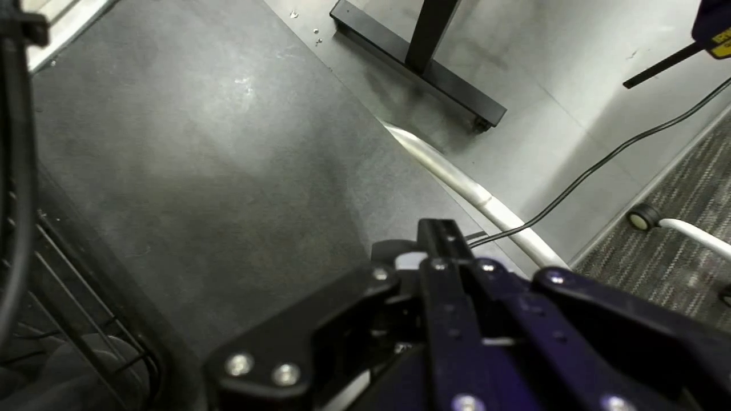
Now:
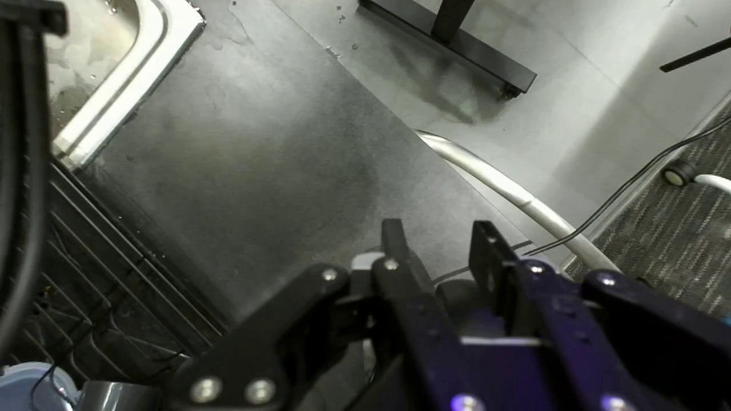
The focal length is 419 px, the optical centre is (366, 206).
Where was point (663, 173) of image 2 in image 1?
[628, 216]
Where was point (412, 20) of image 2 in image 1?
[387, 48]
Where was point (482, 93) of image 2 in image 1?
[453, 126]
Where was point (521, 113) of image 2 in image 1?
[491, 147]
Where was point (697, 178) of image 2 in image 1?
[661, 222]
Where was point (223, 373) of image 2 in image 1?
on the gripper
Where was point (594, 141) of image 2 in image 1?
[562, 180]
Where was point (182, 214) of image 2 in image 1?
[89, 177]
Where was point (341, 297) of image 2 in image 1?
on the gripper
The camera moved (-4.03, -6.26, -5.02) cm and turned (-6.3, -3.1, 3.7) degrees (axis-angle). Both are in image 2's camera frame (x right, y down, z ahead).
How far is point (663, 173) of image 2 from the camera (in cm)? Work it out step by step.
In image 1: (628, 216)
Lens distortion: small
Corrected for the turn = (628, 216) rotated by (6.3, 3.1, -3.7) degrees = (661, 151)
Parallax in y = 151 - 173 = -22 px
Pixels from centre = 151 - 206 = -55 px
Depth = (focal length × move down - pixels from centre × move ahead) / parallax = (419 × (-6.26) - (-55) × (-5.02)) / (-22) = (-2622.94 - 276.1) / (-22) = -2899.04 / (-22) = 131.8 cm
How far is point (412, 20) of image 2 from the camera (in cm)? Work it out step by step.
In image 1: (387, 48)
Lens distortion: small
Corrected for the turn = (387, 48) rotated by (6.3, 3.1, -3.7) degrees = (399, -10)
Parallax in y = -10 - 20 = -30 px
Pixels from centre = -10 - 206 = -216 px
Depth = (focal length × move down - pixels from centre × move ahead) / parallax = (419 × (-6.26) - (-216) × (-5.02)) / (-30) = (-2622.94 - 1084.32) / (-30) = -3707.26 / (-30) = 123.6 cm
